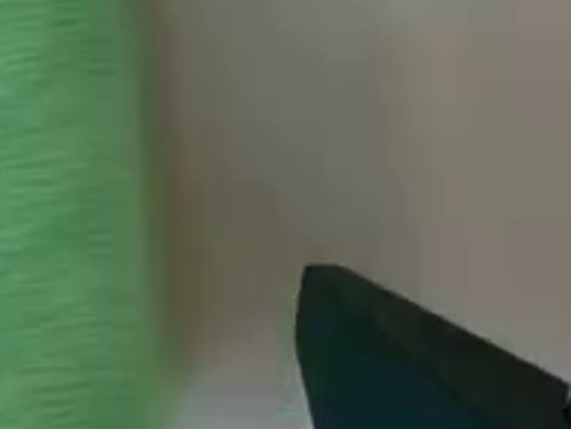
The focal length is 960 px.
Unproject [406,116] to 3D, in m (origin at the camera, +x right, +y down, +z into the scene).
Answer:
(0.016, -0.014, 0.146)

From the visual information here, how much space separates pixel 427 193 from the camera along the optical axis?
0.482 feet

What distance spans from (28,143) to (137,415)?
43mm

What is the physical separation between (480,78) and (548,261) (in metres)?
0.027

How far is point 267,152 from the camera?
0.148 m

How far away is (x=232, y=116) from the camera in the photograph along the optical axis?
0.486 ft

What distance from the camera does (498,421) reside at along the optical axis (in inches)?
3.03

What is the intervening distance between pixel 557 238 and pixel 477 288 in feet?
0.042

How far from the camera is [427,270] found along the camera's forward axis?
0.487ft

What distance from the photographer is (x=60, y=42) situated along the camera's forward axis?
13.4 centimetres

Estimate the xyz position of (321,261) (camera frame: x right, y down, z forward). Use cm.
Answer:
(0.4, 0.7, 15.0)

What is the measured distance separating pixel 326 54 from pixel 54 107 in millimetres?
41

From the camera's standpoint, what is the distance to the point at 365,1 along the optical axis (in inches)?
5.68

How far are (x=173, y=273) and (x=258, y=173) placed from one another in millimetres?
21

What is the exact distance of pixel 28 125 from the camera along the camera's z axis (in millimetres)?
134

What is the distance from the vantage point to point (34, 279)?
13.6 cm

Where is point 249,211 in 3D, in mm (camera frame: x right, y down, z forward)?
(-6, -1, 150)

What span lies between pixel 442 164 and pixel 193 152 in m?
0.036
